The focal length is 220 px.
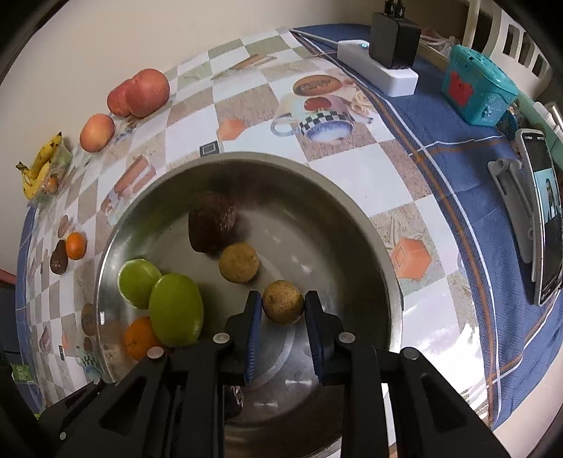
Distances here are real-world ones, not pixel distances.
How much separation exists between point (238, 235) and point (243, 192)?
0.032 meters

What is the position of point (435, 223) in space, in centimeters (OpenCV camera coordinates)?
(11.6, -1.4, 13.2)

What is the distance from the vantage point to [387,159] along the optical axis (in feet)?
0.507

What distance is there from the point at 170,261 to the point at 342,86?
0.786 ft

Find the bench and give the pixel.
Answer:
(509,51)

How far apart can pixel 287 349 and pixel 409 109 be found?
9.92 inches

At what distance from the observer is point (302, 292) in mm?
140

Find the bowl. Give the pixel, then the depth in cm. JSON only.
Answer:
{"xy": [369, 243], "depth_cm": 11.0}

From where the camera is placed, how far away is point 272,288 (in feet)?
0.399

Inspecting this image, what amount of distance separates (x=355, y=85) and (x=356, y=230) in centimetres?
17.4

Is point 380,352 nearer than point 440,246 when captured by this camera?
Yes

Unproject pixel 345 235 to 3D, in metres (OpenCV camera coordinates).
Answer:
(0.039, -0.004, 0.124)

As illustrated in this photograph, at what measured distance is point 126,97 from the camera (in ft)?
0.692

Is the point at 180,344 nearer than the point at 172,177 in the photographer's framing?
Yes

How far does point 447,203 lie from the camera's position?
0.132 metres

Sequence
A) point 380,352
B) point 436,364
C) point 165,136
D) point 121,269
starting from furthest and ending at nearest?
1. point 165,136
2. point 121,269
3. point 436,364
4. point 380,352

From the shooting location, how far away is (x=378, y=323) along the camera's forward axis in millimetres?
105

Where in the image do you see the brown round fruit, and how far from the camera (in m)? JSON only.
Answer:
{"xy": [283, 302], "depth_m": 0.117}

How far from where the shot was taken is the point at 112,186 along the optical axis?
0.210 m

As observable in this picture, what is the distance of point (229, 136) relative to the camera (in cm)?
18.9
